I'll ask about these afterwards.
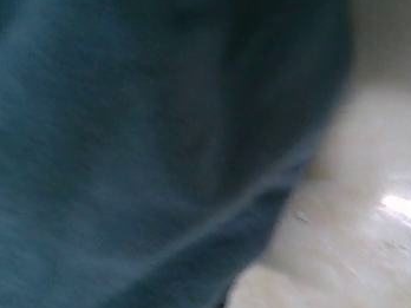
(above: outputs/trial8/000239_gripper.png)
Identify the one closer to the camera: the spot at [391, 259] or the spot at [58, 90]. the spot at [58, 90]
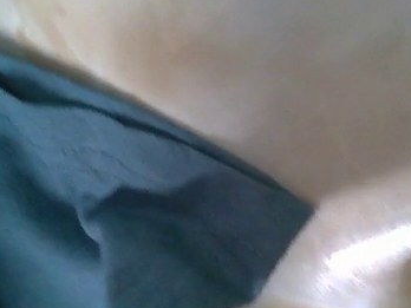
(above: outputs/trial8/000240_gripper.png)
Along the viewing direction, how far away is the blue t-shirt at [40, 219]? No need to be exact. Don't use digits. one hundred thirty-seven millimetres
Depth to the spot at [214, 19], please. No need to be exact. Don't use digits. ninety millimetres
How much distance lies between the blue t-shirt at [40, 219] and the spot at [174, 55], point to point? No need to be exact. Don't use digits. sixty-eight millimetres
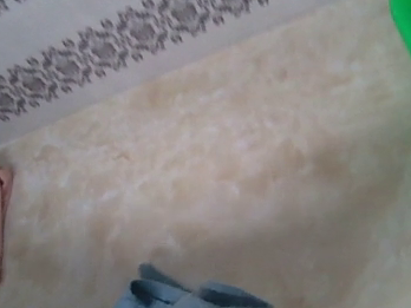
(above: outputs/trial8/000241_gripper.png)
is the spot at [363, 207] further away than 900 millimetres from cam no
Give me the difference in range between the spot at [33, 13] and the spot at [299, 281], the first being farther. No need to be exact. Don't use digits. one hundred seventy-seven millimetres
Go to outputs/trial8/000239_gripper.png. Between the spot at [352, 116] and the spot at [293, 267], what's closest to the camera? the spot at [352, 116]
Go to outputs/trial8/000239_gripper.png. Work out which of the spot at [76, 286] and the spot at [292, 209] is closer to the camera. the spot at [76, 286]
